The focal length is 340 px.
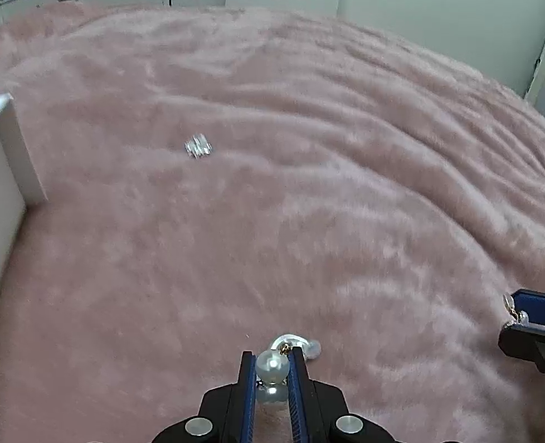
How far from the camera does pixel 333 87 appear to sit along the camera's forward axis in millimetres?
361

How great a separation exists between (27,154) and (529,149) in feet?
1.712

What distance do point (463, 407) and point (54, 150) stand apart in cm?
36.1

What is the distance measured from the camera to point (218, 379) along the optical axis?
155 millimetres

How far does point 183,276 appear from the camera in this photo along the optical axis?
192 millimetres

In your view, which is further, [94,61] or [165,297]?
[94,61]

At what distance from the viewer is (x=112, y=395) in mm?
141

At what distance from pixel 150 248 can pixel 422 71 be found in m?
0.447

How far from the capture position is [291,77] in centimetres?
37.1

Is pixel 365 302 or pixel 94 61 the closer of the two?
pixel 365 302

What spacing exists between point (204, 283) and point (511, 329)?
165mm

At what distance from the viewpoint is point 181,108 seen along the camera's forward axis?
313 mm

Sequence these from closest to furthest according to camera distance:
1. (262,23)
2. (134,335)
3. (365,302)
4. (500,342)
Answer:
(500,342), (134,335), (365,302), (262,23)

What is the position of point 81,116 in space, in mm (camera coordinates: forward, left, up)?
(293, 187, 111)

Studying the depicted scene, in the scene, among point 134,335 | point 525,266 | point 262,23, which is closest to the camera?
point 134,335

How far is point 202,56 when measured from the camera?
41.0 cm

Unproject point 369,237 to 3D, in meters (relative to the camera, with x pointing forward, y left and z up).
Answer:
(0.221, -0.064, -0.009)

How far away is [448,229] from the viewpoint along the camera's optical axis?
23.4 cm

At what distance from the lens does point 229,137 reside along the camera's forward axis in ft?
0.936

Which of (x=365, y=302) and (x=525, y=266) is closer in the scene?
(x=365, y=302)

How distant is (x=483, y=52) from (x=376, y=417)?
143.9 centimetres

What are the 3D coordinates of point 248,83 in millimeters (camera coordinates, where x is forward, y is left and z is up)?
(358, 25, 154)
